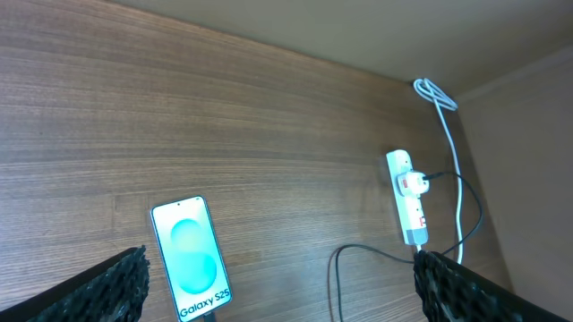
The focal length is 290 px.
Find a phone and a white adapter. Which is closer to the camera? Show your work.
Phone: at (198, 278), depth ~ 36.3 cm
White adapter: at (410, 184), depth ~ 58.9 cm
Compare the depths: 36.3 < 58.9
Closer: phone
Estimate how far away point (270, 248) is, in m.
0.439
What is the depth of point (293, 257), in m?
0.454
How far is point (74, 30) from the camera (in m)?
0.377
